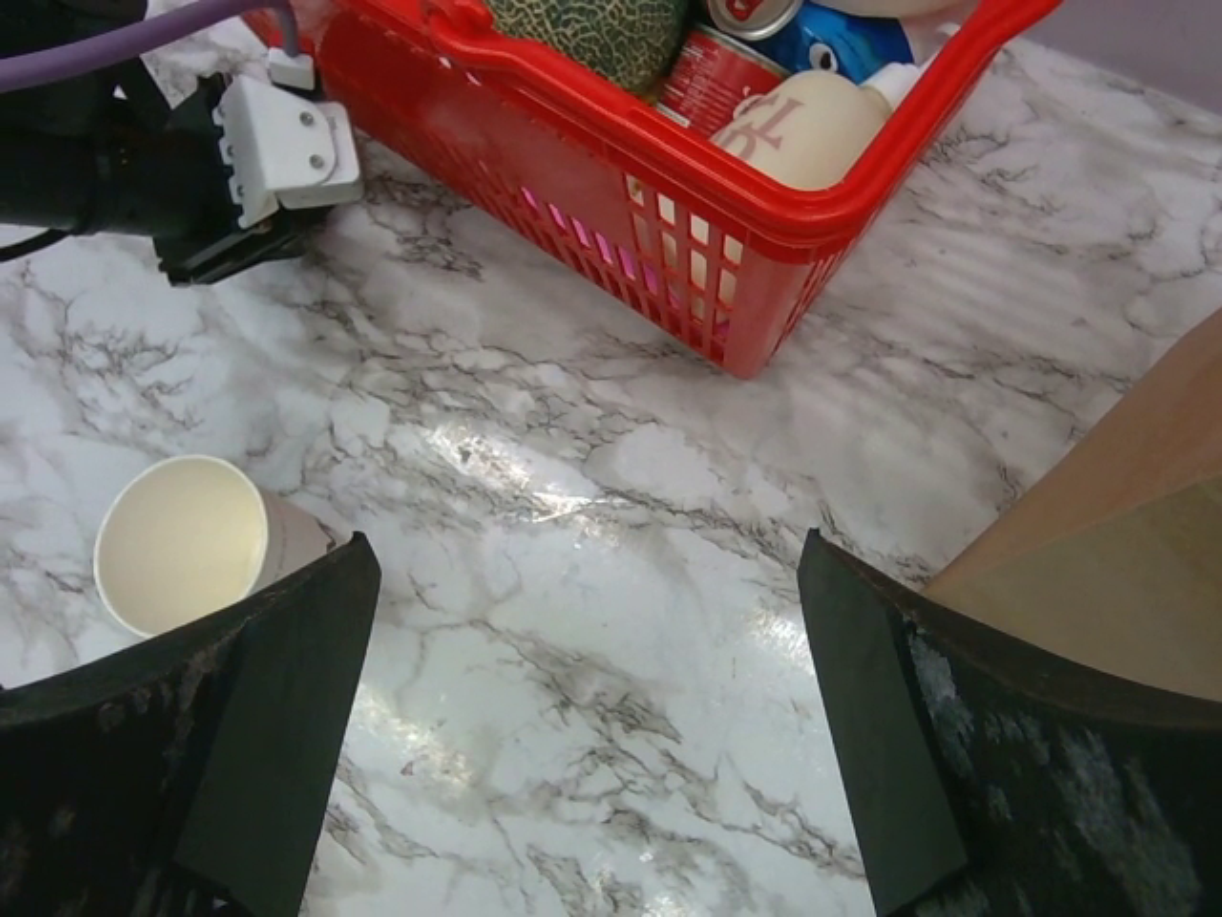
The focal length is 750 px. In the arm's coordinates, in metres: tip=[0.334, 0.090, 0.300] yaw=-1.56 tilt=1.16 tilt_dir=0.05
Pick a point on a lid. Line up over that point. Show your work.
Lid: at (757, 27)
Spot straight below the gripper: (656, 638)
Gap right in the picture ≈ 0.066 m
Gap up in the picture ≈ 0.295 m
Picture right, in the arm's axes = (cos(yaw), sin(yaw)) = (cos(-1.56), sin(-1.56)) = (0.011, -1.000)
Picture up, in the arm's axes = (-sin(yaw), cos(yaw)) = (1.000, 0.011)
Move = gap right * picture right + gap up * picture up = 0.066 * (0.011, -1.000) + 0.295 * (1.000, 0.011) = (0.296, -0.063) m
Target = tip + move = (0.334, 0.090) + (0.296, -0.063) = (0.630, 0.027) m
Distance to move = sqrt(0.296^2 + (-0.063)^2) = 0.303 m
Lined up before the move (within 0.02 m)? 0.303 >= 0.02, so no
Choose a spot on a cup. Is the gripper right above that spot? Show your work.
Cup: at (193, 539)
Spot straight below the gripper: (656, 638)
Gap right in the picture ≈ -0.226 m
Gap up in the picture ≈ 0.046 m
Picture right, in the arm's axes = (cos(yaw), sin(yaw)) = (cos(-1.56), sin(-1.56)) = (0.011, -1.000)
Picture up, in the arm's axes = (-sin(yaw), cos(yaw)) = (1.000, 0.011)
Move = gap right * picture right + gap up * picture up = -0.226 * (0.011, -1.000) + 0.046 * (1.000, 0.011) = (0.044, 0.227) m
Target = tip + move = (0.334, 0.090) + (0.044, 0.227) = (0.378, 0.317) m
Distance to move = sqrt(0.044^2 + 0.227^2) = 0.231 m
Lined up (within 0.02 m)? 0.231 >= 0.02, so no
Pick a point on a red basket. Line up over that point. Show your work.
Red basket: at (608, 148)
Spot straight below the gripper: (656, 638)
Gap right in the picture ≈ 0.001 m
Gap up in the picture ≈ 0.140 m
Picture right, in the arm's axes = (cos(yaw), sin(yaw)) = (cos(-1.56), sin(-1.56)) = (0.011, -1.000)
Picture up, in the arm's axes = (-sin(yaw), cos(yaw)) = (1.000, 0.011)
Move = gap right * picture right + gap up * picture up = 0.001 * (0.011, -1.000) + 0.140 * (1.000, 0.011) = (0.140, 0.001) m
Target = tip + move = (0.334, 0.090) + (0.140, 0.001) = (0.474, 0.091) m
Distance to move = sqrt(0.140^2 + 0.001^2) = 0.140 m
Lined up before the move (within 0.02 m)? 0.140 >= 0.02, so no
